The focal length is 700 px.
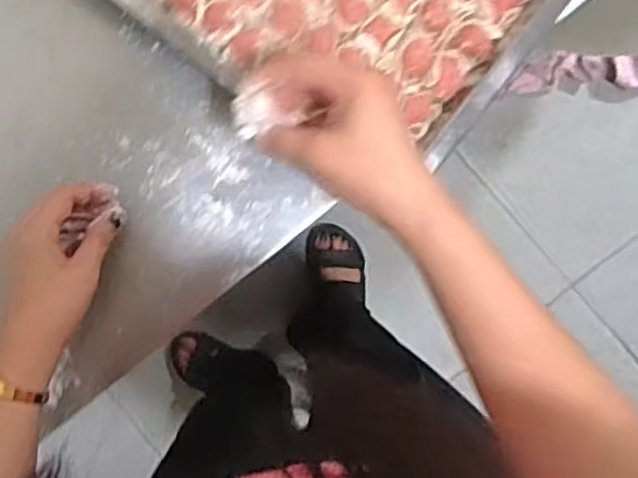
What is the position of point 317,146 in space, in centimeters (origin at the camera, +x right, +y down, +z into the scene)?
(-0.4, -5.3, 41.0)

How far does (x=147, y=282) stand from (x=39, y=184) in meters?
0.117

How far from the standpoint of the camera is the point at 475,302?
1.295 feet

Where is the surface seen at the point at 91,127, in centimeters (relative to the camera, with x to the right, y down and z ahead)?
(-17.8, -8.8, 52.2)

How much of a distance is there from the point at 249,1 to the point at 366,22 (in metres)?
0.085

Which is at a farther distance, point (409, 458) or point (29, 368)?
point (409, 458)

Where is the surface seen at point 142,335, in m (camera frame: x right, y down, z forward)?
(-0.140, 0.077, 0.537)

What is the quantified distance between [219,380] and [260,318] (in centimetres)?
14.1

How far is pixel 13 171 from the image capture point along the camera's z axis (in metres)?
0.512

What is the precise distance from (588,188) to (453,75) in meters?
0.993

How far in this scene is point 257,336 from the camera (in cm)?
133.1

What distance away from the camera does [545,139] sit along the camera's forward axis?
1.419 m

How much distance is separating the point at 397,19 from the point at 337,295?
827mm

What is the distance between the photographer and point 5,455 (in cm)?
40.0

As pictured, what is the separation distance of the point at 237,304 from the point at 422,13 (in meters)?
0.887

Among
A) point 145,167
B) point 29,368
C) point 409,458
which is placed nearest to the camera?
point 29,368

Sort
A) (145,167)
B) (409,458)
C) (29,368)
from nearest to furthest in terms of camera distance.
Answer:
(29,368)
(145,167)
(409,458)

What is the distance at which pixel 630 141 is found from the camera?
57.43 inches

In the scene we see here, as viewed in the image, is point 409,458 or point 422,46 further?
point 409,458

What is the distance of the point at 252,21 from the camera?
1.678 feet

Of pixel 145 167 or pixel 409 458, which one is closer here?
pixel 145 167

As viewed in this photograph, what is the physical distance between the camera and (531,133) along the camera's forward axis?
1412mm

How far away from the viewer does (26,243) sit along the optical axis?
43.4cm
